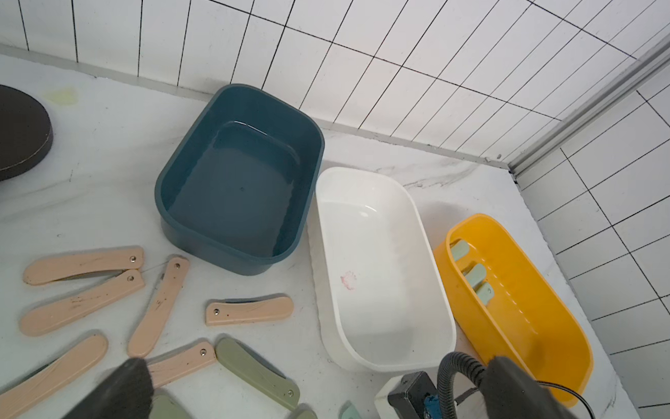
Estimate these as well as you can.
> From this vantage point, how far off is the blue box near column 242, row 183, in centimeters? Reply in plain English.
Relative to the camera, the blue box near column 242, row 183 sits at a depth of 46.3 cm.
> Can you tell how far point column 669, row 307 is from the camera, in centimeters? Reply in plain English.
The range from the camera to point column 669, row 307 is 65.2 cm.
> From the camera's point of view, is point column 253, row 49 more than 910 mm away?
No
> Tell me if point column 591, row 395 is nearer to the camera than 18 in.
No
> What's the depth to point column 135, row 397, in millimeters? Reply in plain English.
From the viewpoint of this photo, point column 135, row 397 is 89 mm away.
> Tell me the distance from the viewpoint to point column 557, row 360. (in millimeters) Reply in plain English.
Point column 557, row 360 is at a depth of 553 mm.
